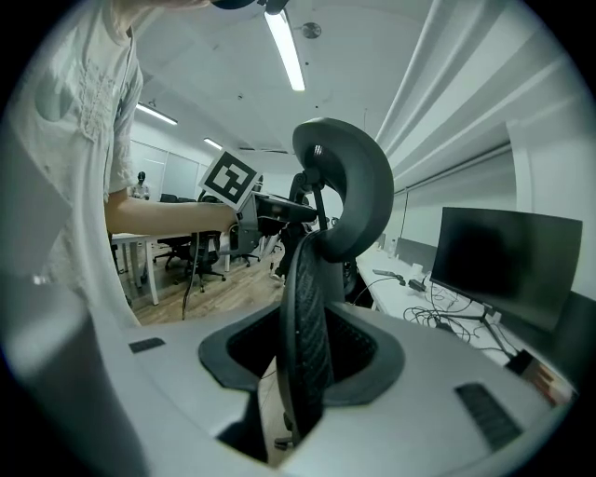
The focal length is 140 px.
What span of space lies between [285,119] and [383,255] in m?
3.512

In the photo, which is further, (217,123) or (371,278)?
(217,123)

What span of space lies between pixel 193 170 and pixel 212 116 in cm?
171.2

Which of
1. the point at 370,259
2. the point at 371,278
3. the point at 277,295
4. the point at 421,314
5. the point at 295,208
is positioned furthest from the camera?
the point at 277,295

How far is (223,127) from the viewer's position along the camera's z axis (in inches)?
127.91

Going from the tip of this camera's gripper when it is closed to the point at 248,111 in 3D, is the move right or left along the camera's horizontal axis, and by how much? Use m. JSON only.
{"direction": "left", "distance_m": 1.225}

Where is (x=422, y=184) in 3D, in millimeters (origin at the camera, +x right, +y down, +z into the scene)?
(1700, -681, 1549)

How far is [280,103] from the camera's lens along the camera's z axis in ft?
7.460

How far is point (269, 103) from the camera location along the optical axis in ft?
7.546

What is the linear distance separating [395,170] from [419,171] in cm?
48.4

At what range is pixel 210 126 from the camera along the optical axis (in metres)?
3.164

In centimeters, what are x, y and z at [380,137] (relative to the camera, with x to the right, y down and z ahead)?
(84.5, -102.2, 120.5)

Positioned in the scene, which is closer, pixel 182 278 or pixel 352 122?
pixel 182 278

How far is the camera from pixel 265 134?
11.832ft

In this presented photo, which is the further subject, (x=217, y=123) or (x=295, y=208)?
(x=217, y=123)

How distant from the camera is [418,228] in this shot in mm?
1542

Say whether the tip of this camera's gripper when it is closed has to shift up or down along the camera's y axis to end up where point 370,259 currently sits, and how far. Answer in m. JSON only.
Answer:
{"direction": "down", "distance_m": 0.200}

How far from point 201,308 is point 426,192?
9.611 feet

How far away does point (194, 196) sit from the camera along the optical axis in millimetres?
3717

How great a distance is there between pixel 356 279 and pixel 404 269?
0.409 meters

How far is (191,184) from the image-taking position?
11.704 feet

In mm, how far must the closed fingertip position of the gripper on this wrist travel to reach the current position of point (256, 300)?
1631

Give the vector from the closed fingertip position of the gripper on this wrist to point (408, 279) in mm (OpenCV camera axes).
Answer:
(691, 242, 638)

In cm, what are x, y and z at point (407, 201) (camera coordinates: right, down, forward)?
(171.8, -51.4, 192.5)

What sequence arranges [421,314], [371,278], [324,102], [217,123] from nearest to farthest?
[421,314]
[371,278]
[324,102]
[217,123]

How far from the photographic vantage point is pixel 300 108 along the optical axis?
7.721 ft

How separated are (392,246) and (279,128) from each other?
3.781 meters
